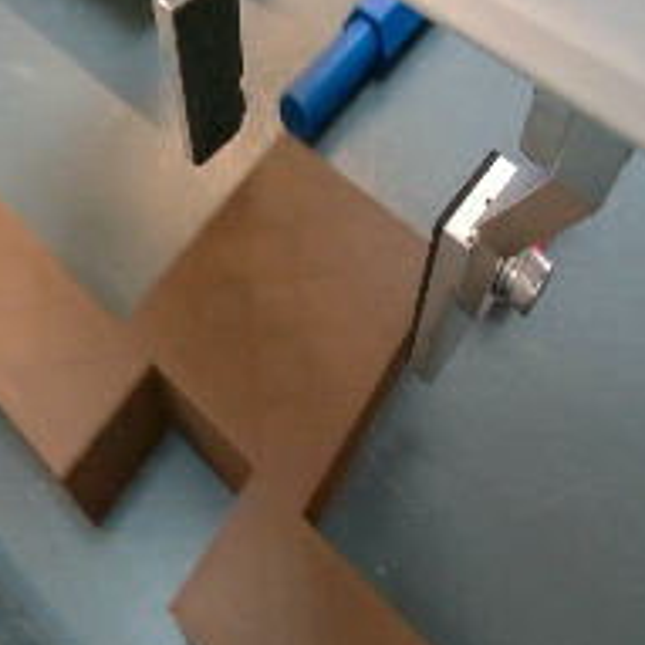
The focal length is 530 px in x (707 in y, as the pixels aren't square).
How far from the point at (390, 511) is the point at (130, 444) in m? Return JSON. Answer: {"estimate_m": 0.074}
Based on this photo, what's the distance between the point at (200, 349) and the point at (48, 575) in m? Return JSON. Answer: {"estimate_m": 0.063}
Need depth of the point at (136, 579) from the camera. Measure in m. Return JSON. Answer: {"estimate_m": 0.138}
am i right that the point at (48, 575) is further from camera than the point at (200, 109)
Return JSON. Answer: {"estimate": false}
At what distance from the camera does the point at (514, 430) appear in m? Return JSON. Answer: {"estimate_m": 0.165}
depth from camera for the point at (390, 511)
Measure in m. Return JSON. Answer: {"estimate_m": 0.151}
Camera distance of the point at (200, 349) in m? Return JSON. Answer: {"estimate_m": 0.132}
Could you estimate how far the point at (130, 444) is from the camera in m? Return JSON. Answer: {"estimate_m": 0.137}
